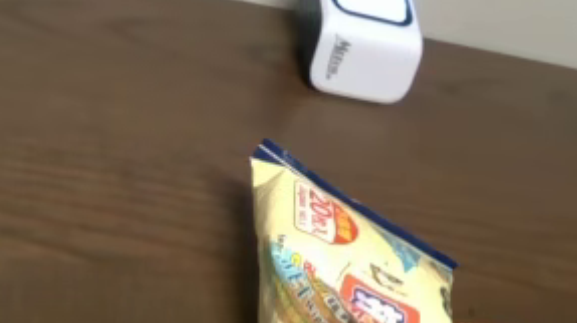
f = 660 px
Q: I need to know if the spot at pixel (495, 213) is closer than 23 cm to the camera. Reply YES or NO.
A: NO
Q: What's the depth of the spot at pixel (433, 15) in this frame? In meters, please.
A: 0.673 m
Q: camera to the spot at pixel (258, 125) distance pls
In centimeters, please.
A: 45.6 cm
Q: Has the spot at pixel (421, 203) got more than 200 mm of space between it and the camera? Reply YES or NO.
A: YES
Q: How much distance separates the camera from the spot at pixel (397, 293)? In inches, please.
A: 11.3 in
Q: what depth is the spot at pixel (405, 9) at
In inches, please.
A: 20.8 in
